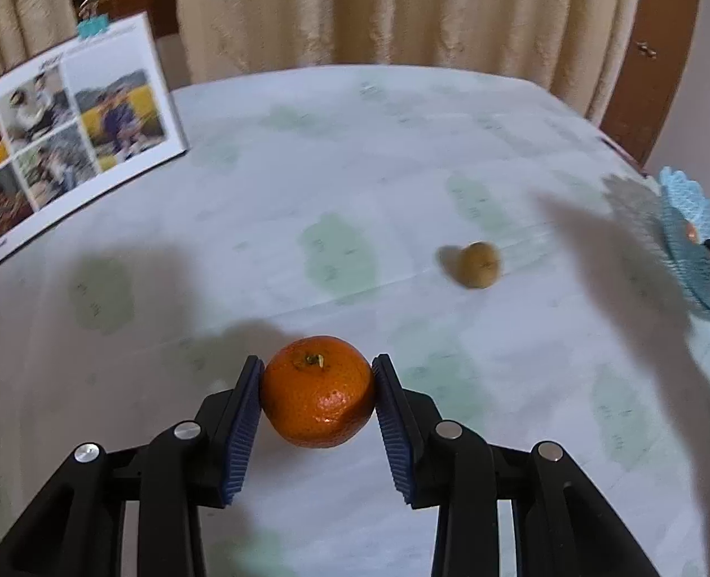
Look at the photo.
Question: Camera-to-pixel 585,242 range? Report lengths in inches.
Answer: Pixel 585,242 sits about 9.6 inches away.

Question: checking depth order, the round table located at 379,175 or pixel 506,480 nearer the camera?
Answer: That's pixel 506,480.

Question: For this photo, is pixel 578,130 or the small brownish-yellow fruit located at 477,265 closer to the camera?
Answer: The small brownish-yellow fruit located at 477,265 sits closer.

Question: How far does the photo calendar located at 34,146 lie from the point of view of this shot? Report lengths in inches.
Answer: About 6.6 inches.

Question: Let me check the distance from the photo calendar located at 34,146 to the small brownish-yellow fruit located at 477,265. Report lengths in inches.
Answer: Best guess: 13.3 inches.

Question: Need to know if pixel 139,108 is further from the camera than pixel 104,525. Return a boolean.
Answer: true

Question: Estimate how far from the lens pixel 433,82 is. Report lengths in inches.
Answer: It's roughly 15.8 inches from the lens.

Question: pixel 417,251 further than 13 inches from cam
Return a boolean.
Answer: false

